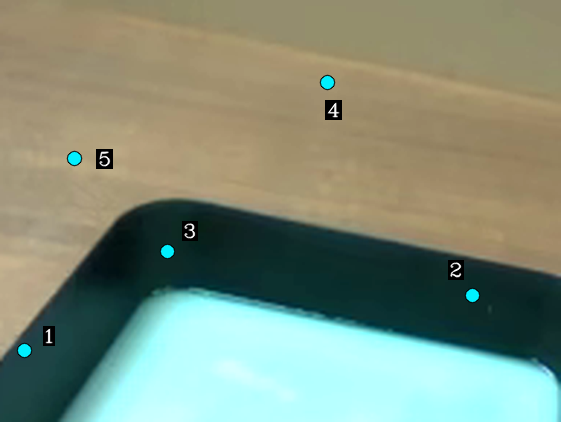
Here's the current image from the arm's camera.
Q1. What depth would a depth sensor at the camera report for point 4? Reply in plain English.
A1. Around 59.3 cm.

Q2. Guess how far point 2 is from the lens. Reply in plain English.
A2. Somewhere near 36.5 cm.

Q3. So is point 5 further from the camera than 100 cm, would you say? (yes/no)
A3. no

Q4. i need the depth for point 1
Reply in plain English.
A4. 30.7 cm, roughly.

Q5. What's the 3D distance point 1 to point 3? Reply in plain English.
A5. 9.3 cm

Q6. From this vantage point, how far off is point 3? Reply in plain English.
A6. Maybe 39.0 cm.

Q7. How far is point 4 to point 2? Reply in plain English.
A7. ~25.8 cm

